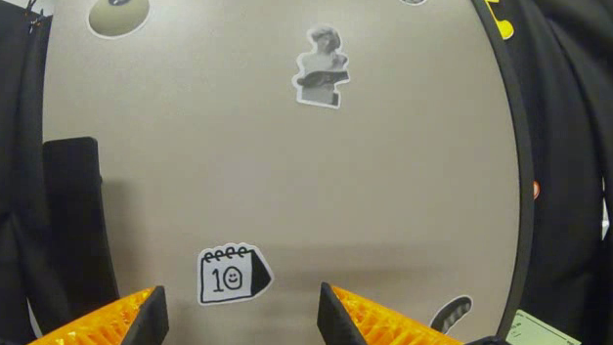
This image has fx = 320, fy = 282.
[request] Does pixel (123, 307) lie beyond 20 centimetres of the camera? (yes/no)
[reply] no
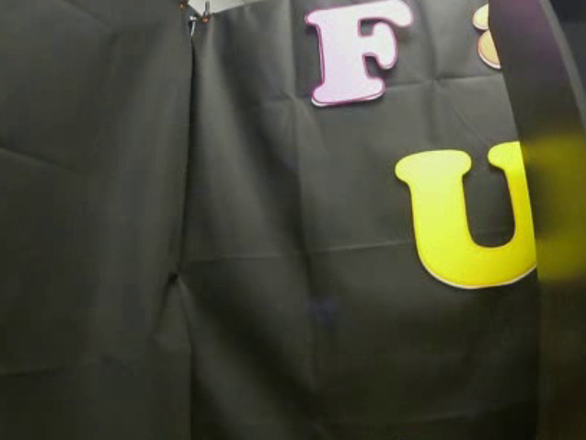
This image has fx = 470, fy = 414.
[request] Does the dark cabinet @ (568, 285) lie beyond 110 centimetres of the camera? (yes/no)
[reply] no
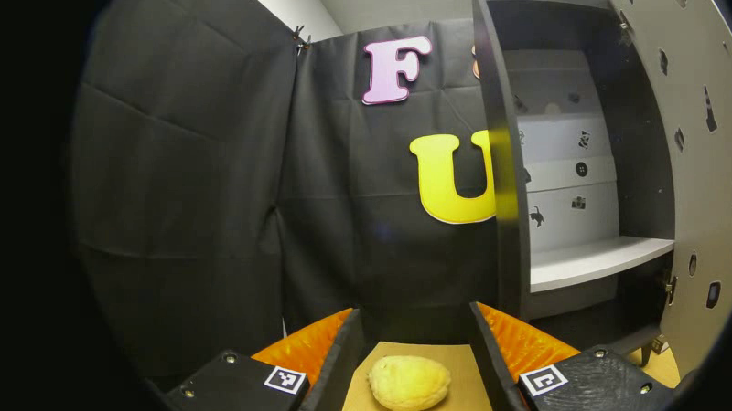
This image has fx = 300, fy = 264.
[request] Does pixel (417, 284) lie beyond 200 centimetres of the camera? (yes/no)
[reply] no
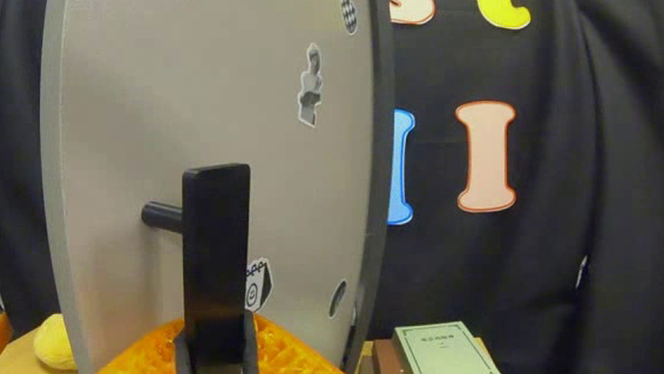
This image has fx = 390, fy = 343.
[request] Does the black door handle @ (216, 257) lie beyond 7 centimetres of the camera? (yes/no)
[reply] yes
